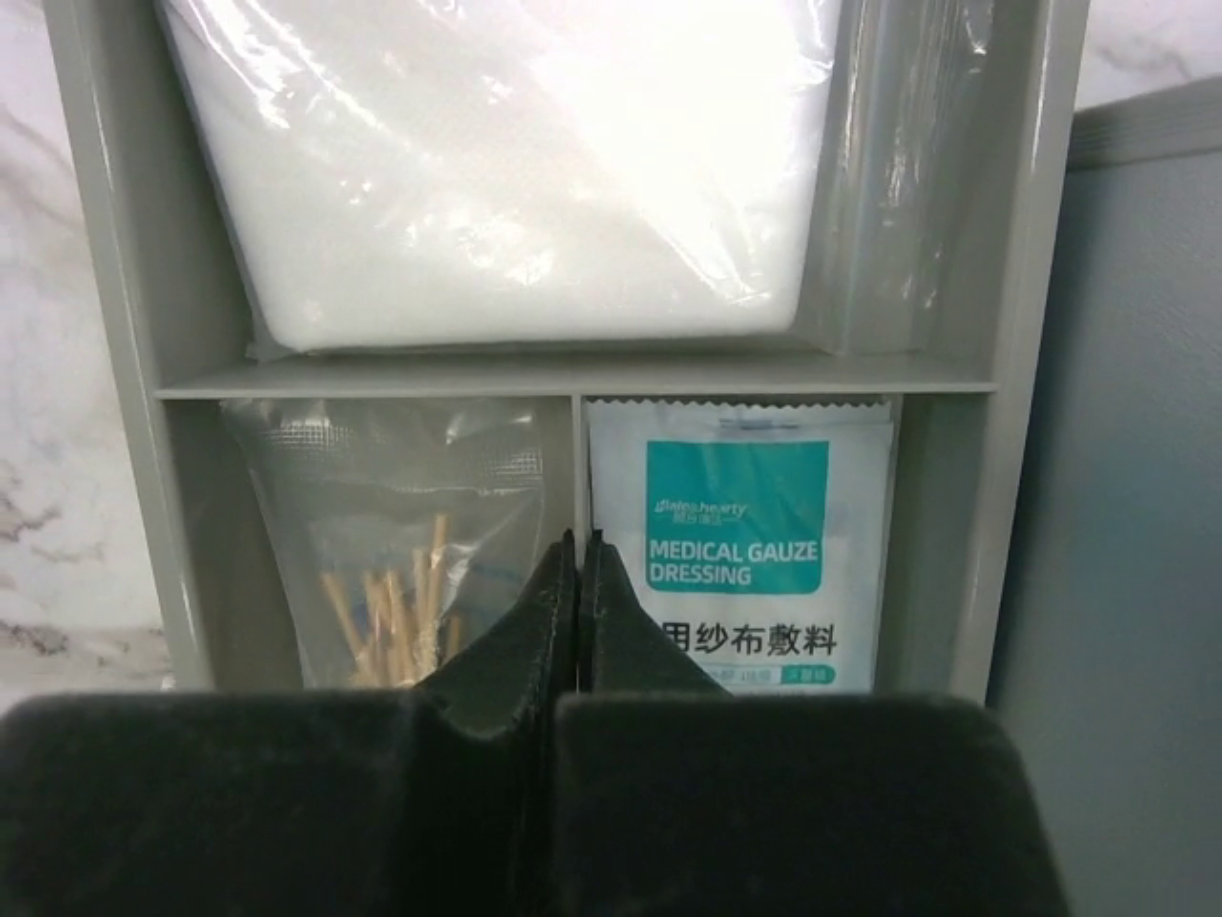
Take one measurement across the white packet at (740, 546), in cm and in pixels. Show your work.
True size: about 5.3 cm
Edge pixels: (618, 546), (883, 548)
Apparent size = sqrt((883 - 618)^2 + (548 - 546)^2) = 265 px
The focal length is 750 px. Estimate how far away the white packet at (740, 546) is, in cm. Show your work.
Depth = focal length * true size / apparent size = 750 * 5.3 / 265 = 15.0 cm
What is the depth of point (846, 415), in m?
0.142
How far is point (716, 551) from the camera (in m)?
0.143
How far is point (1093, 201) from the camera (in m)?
0.107
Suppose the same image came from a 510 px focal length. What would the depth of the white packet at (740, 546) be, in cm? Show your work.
Depth = focal length * true size / apparent size = 510 * 5.3 / 265 = 10.2 cm
